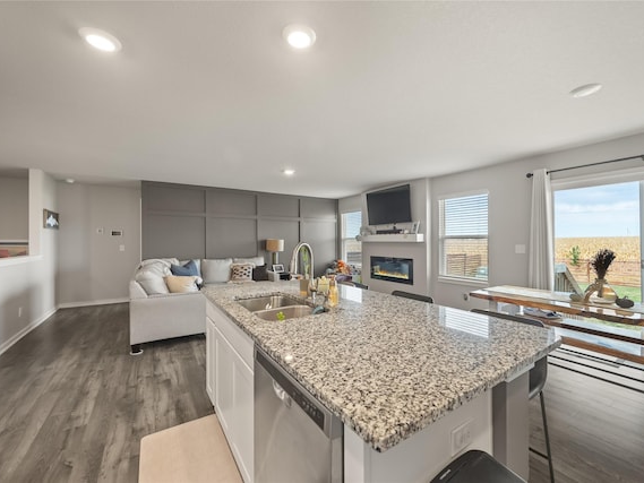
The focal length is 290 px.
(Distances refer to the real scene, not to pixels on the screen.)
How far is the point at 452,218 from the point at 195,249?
493cm

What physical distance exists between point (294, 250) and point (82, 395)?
15.6ft

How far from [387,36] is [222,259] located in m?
5.35

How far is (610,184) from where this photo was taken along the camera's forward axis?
3.02 m

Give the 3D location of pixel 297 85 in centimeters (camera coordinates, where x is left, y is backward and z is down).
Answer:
(17, -201, -109)

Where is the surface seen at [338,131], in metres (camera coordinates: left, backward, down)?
(-0.18, -2.85, -1.10)

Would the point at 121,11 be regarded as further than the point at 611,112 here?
No

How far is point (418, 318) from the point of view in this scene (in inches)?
59.3

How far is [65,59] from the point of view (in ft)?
5.78

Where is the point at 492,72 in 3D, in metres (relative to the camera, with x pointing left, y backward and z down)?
(-1.11, -1.80, -1.09)

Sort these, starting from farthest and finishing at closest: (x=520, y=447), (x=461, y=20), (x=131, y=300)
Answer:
1. (x=131, y=300)
2. (x=461, y=20)
3. (x=520, y=447)

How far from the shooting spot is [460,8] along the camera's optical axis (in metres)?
1.31

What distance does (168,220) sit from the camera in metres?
5.67

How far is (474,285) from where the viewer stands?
4297 millimetres

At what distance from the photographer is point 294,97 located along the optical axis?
2.18 meters

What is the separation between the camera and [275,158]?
385 centimetres

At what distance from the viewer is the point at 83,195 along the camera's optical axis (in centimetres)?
575

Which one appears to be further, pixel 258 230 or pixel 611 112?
pixel 258 230

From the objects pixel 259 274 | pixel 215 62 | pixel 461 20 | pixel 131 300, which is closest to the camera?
pixel 461 20

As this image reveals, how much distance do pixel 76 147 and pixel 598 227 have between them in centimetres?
603

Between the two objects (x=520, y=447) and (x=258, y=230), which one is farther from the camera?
(x=258, y=230)

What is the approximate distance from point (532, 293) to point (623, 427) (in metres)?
1.17

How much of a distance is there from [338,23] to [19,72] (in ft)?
6.76
